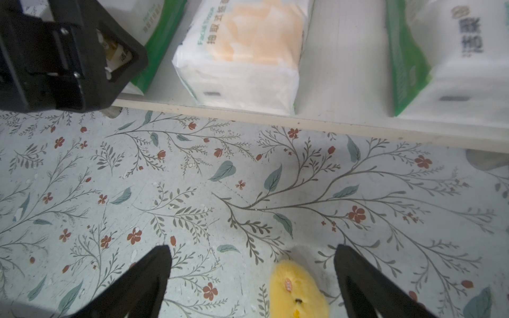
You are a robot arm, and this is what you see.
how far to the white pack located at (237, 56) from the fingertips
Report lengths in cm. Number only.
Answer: 11.0
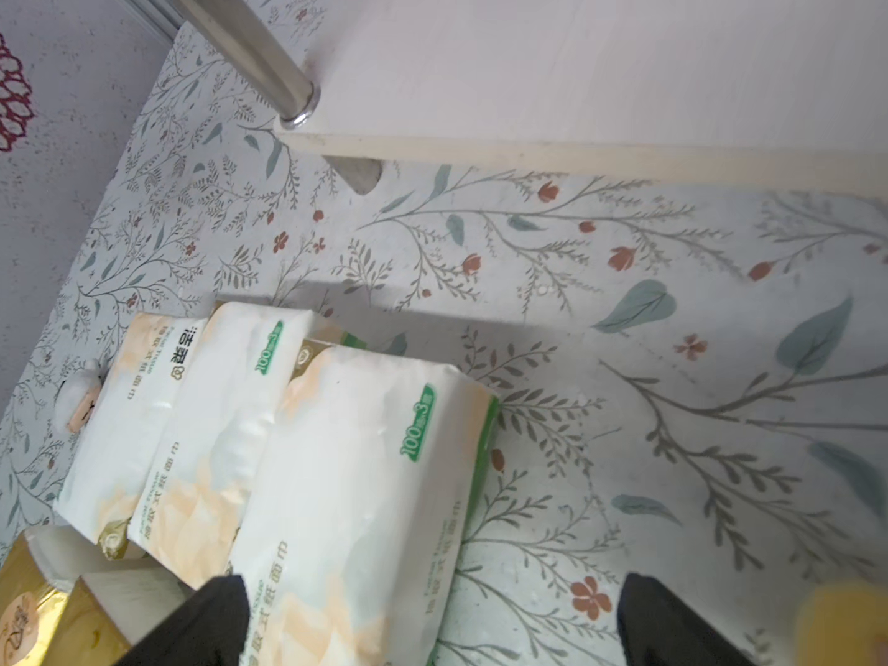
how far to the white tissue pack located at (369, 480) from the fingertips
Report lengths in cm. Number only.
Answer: 7.2
